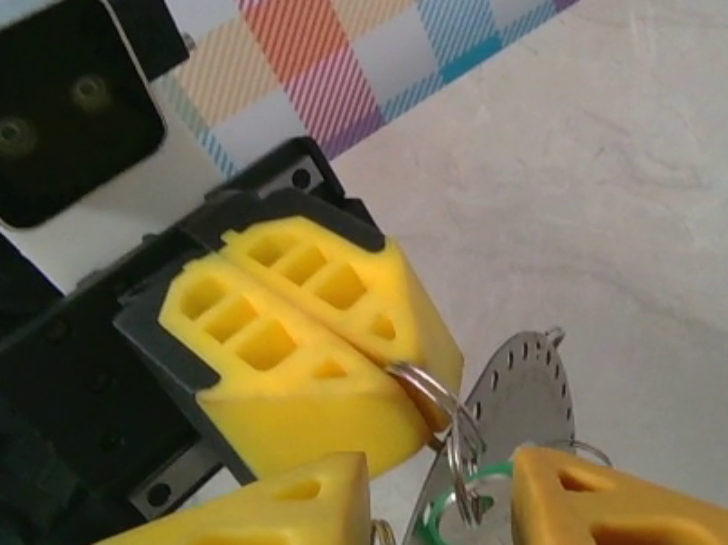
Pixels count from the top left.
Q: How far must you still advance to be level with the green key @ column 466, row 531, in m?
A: About 0.016 meters, forward only.
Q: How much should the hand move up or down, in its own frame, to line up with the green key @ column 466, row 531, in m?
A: It's 0.026 meters down in the gripper's frame.
